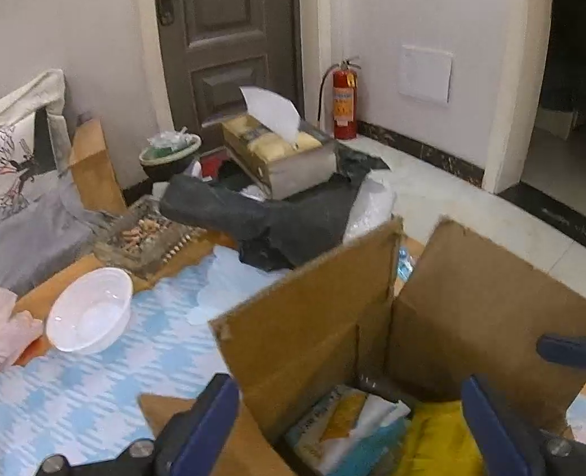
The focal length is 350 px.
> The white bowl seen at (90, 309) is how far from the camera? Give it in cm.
41.7 cm
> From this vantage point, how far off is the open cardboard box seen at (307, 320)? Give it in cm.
19.2 cm
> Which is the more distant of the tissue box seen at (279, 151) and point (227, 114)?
point (227, 114)
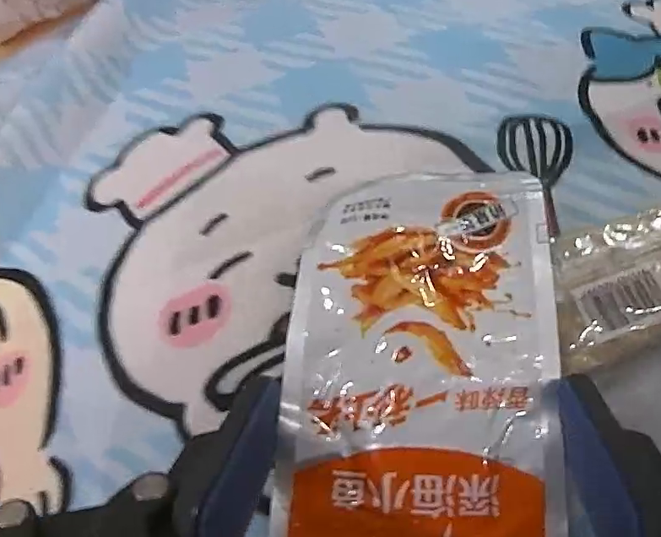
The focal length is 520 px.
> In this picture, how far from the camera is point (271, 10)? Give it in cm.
25.8 cm
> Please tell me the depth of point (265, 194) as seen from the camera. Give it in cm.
18.0 cm
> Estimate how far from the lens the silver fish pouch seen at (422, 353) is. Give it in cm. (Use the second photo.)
12.8 cm
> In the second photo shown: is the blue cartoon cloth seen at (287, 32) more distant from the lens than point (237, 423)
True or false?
true
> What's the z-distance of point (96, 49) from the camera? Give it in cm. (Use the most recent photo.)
23.6 cm
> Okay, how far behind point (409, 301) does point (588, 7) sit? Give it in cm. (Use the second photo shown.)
9.2 cm
